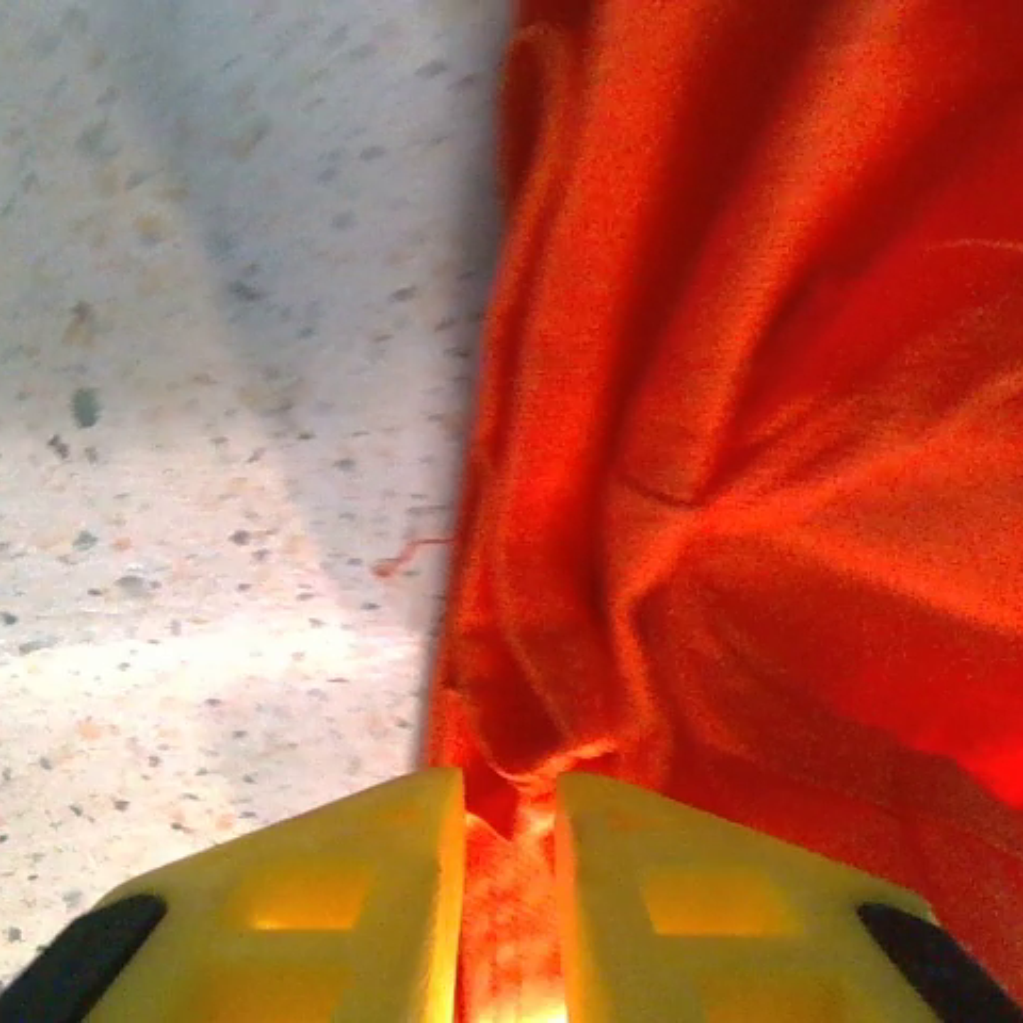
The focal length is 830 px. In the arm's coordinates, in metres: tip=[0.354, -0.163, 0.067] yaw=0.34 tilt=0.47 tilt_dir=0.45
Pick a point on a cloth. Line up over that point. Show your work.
Cloth: pixel (817, 544)
Where the gripper would land: (357, 588)
Error right in the picture ≈ 0.082 m
Error up in the picture ≈ 0.000 m
Picture right, in the arm's axes = (cos(yaw), sin(yaw)) = (cos(0.34), sin(0.34)) = (0.943, 0.333)
Picture up, in the arm's axes = (-sin(yaw), cos(yaw)) = (-0.333, 0.943)
Move = error right × picture right + error up × picture up = 0.082 × (0.943, 0.333) + 0.000 × (-0.333, 0.943) = (0.077, 0.027) m
New position = tip + move = (0.354, -0.163) + (0.077, 0.027) = (0.431, -0.136) m
Distance to move = √(0.077² + 0.027²) = 0.082 m
Lined up before the move (within 0.02 m)? 0.082 ≥ 0.02, so no
